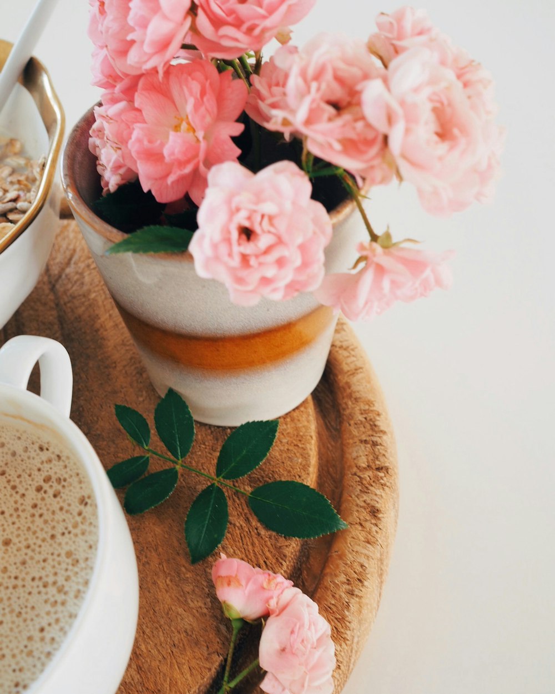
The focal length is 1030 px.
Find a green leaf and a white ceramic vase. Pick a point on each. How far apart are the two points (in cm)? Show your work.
Green leaf: at (294, 509), depth: about 32.4 cm
White ceramic vase: at (207, 320), depth: about 30.8 cm
Difference in the image plane: about 6.5 cm
Depth difference = 32.4 - 30.8 = 1.6 cm
Straight-line distance = sqrt(difference in the image plane^2 + depth difference^2) = sqrt(6.5^2 + 1.6^2) = 6.7 cm
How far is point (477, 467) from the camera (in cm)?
41.5
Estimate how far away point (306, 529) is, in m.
0.320
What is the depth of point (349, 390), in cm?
38.0
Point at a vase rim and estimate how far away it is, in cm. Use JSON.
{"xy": [111, 230], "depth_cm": 29.4}
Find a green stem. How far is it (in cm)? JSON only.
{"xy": [193, 471], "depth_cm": 33.9}
